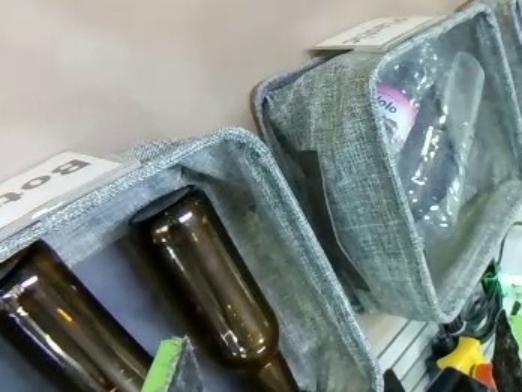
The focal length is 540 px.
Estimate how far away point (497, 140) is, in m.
0.618
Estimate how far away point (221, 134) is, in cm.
31.6
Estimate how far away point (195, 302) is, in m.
0.332
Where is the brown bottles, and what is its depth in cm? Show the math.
Pixel: (204, 302)
Edges: (206, 338), (267, 303)
Size in pixels = √((267 - 206)² + (338 - 303)²) = 70 px
Real size ≈ 4.7 cm
Depth = focal length × real size / size in pixels = 540 × 4.7 / 70 = 36.3 cm
